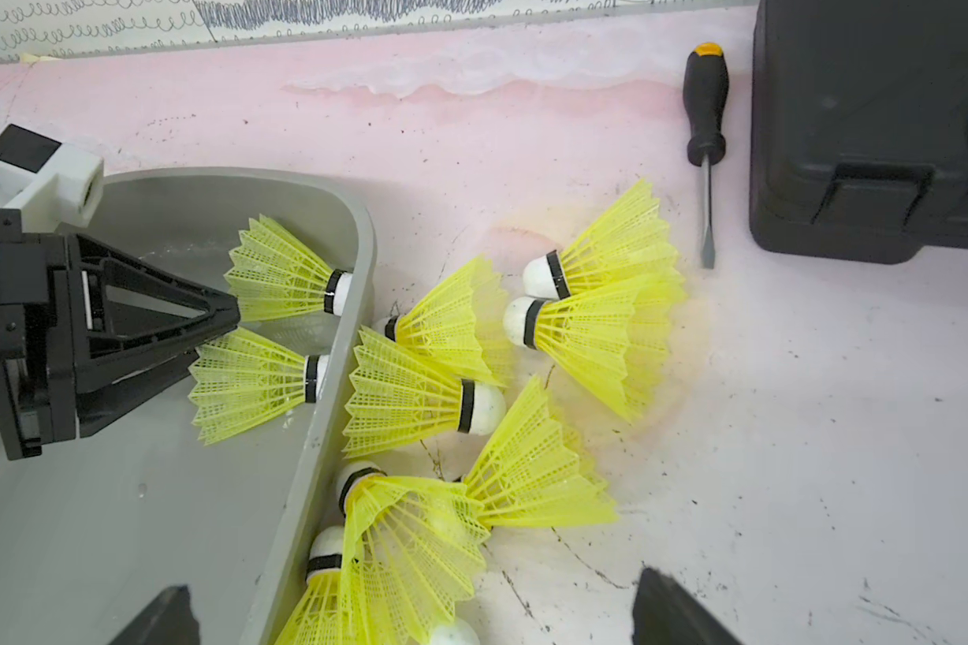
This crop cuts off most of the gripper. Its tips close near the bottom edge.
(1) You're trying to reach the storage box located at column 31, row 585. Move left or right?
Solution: left
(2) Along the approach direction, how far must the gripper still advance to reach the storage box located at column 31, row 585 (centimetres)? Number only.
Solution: 13.2
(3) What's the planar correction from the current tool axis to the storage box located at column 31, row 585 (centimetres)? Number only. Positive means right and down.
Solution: [-21.0, 16.8]
